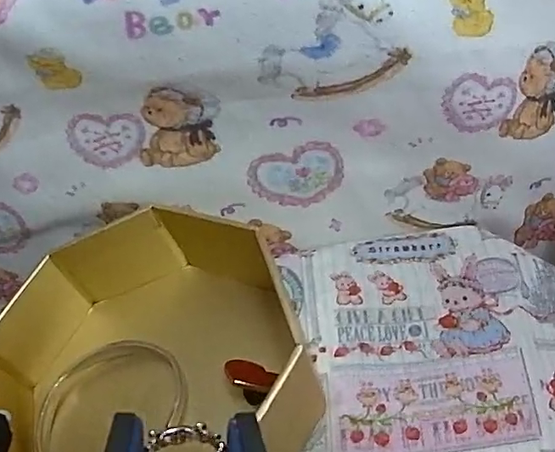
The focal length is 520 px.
Input: Give the depth of the spot at (351, 192) relative to the camera. I need it in centimeters.
Output: 20.4 centimeters.
Input: Measure the spot at (491, 44) to the spot at (116, 380), straight line. I need it in centimeters.
Output: 18.5 centimeters.
Input: For this image, determine the depth of the spot at (64, 198). I need it in centimeters.
Output: 19.5 centimeters.
Input: what depth is the spot at (100, 451) at
I need it in centimeters.
Output: 17.3 centimeters.
Input: Need depth of the spot at (116, 380) from the camera. I need it in centimeters.
Output: 19.3 centimeters.
Input: Along the camera's depth axis, how much farther is the spot at (195, 105) than the spot at (299, 18)? I need it in centimeters.
Output: 2.8 centimeters.
Input: What distance is the spot at (491, 44) from the camera at? I need it in centimeters.
Output: 15.2 centimeters.
